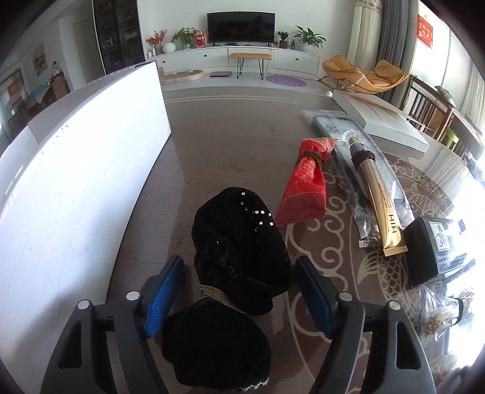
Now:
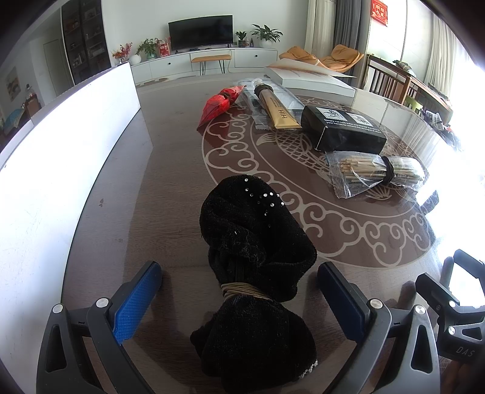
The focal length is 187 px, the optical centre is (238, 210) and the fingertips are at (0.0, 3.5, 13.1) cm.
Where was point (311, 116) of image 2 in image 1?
[422, 238]
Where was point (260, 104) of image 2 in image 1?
[360, 184]
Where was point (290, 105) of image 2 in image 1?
[392, 190]
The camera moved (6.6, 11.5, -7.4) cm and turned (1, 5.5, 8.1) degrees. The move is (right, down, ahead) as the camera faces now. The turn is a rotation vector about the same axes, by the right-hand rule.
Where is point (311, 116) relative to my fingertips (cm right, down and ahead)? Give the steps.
Same point in image 1: (422, 238)
Lens distortion: too large to triangulate
Depth by eye ≈ 18.4 cm
Right of the camera ≈ 8.5 cm
Down from the camera ≈ -10.8 cm
From the fingertips = (right, down, depth) - fingertips = (8.5, -10.8, 18.4) - (0.0, 3.5, 13.1) = (8.5, -14.3, 5.3) cm
Is that point where the fingertips would close? no
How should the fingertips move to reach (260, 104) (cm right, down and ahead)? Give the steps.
Same point in image 1: (360, 184)
Lens distortion: too large to triangulate
Depth by eye ≈ 23.7 cm
Right of the camera ≈ 3.3 cm
Down from the camera ≈ -15.3 cm
From the fingertips = (right, down, depth) - fingertips = (3.3, -15.3, 23.7) - (0.0, 3.5, 13.1) = (3.3, -18.8, 10.6) cm
Is that point where the fingertips would close? no
